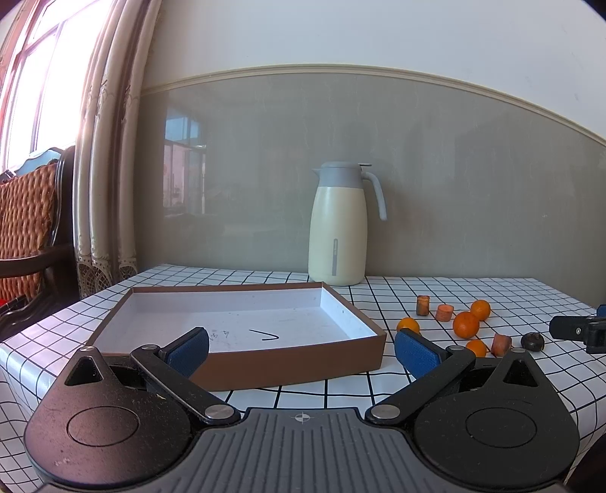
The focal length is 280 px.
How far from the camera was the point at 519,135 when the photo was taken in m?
0.613

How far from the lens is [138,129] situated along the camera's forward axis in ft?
2.328

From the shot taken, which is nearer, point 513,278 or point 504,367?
point 504,367

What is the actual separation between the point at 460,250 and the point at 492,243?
0.115 meters

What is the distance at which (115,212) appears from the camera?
0.669 meters

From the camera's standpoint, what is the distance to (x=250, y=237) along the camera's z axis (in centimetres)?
74.2

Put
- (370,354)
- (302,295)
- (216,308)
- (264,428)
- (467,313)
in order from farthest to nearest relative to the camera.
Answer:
(302,295), (216,308), (467,313), (370,354), (264,428)

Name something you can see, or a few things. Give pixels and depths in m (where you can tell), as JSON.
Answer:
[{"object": "wooden chair", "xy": [27, 235]}, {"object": "shallow brown box", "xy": [242, 326], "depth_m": 0.403}]

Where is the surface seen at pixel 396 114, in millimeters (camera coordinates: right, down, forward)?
(247, -389, 647)

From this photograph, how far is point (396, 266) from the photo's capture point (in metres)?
0.721

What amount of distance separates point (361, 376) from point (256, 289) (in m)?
0.235

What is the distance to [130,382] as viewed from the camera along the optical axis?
8.0cm

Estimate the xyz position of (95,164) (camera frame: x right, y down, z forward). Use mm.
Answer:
(-565, -265, 585)

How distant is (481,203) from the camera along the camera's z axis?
0.668 metres

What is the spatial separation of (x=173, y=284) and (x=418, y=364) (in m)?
0.589

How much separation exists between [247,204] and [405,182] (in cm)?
41.8

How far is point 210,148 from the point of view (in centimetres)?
70.7

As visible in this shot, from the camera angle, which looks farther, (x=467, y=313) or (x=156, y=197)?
(x=156, y=197)
